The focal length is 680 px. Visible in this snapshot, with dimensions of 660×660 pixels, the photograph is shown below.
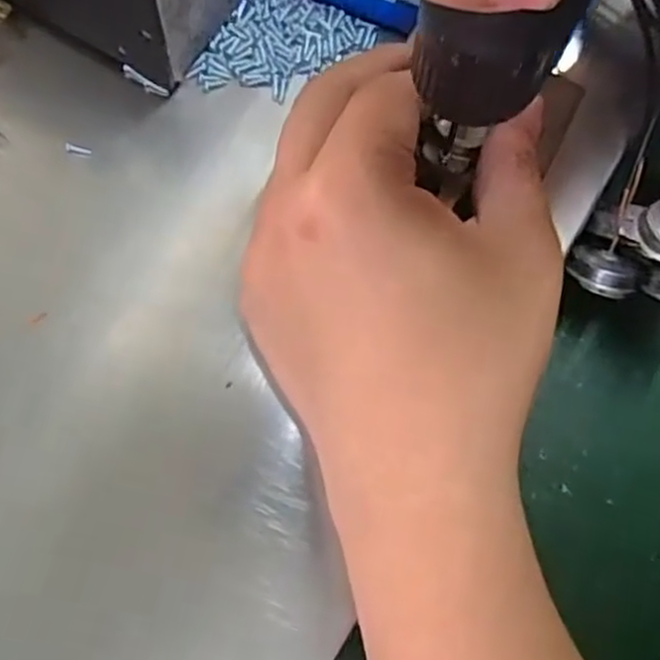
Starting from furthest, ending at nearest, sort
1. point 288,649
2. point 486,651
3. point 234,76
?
1. point 288,649
2. point 234,76
3. point 486,651

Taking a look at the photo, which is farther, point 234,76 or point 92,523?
point 92,523

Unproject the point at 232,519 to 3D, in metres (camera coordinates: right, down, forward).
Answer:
(-0.078, 0.150, 0.544)

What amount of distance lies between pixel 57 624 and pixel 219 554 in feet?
0.403

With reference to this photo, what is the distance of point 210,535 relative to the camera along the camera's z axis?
53.3cm

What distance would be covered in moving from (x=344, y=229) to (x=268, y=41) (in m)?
0.131

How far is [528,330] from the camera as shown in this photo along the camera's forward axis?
0.598 feet

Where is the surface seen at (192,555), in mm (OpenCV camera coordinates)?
(-106, 172, 525)

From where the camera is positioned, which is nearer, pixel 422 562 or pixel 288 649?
pixel 422 562

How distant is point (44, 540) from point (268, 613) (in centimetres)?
17.4

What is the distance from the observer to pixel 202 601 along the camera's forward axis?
0.514m

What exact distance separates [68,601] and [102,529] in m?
0.053

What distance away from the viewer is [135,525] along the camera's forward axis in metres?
0.521

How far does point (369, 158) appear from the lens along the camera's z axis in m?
0.174

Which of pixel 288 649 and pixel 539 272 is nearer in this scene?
pixel 539 272

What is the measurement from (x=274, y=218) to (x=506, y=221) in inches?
2.68

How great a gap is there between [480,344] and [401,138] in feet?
0.190

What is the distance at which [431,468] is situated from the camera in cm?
18.0

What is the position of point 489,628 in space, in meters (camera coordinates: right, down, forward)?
(0.038, 0.073, 0.173)

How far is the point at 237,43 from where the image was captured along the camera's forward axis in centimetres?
26.5

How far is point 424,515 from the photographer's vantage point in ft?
0.585

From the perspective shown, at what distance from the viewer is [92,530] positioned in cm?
51.0

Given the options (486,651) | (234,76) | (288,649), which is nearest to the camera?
(486,651)
